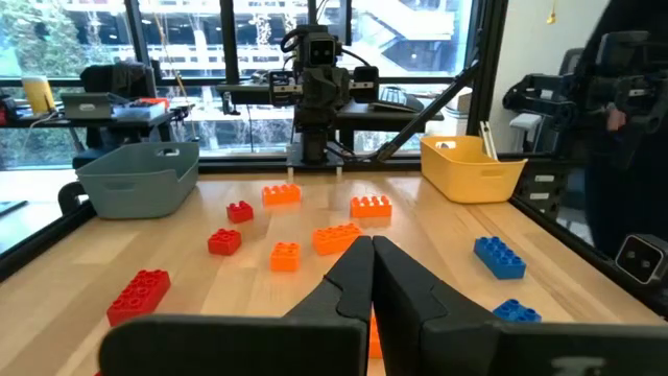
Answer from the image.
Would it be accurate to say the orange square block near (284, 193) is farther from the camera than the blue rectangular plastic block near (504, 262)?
yes

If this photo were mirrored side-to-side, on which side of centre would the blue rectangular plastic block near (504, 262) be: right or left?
left

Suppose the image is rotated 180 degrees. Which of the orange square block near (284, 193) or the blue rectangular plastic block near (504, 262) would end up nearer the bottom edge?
the orange square block

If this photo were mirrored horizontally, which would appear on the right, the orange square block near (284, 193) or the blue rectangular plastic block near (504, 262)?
the orange square block

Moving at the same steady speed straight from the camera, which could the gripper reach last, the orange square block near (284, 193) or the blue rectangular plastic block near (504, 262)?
the orange square block

